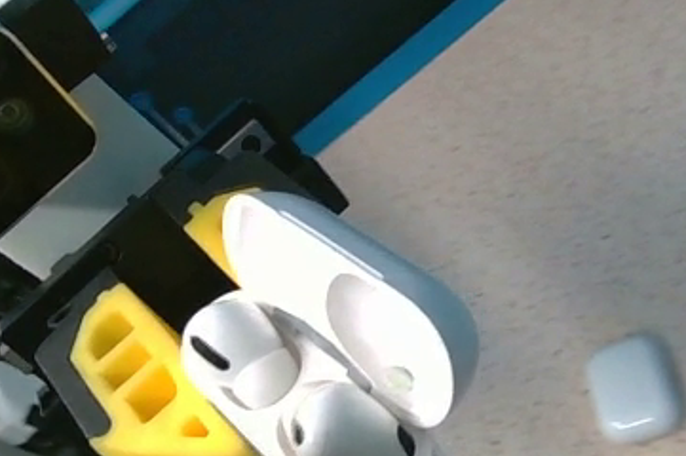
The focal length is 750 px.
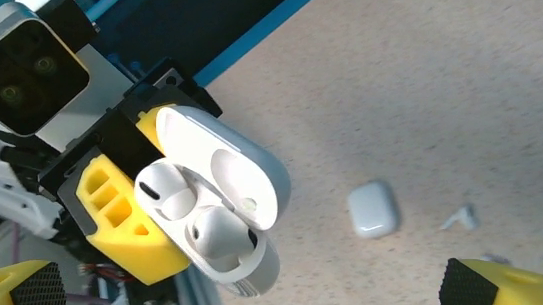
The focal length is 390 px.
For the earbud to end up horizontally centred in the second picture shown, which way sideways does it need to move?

Right

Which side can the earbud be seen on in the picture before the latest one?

Left

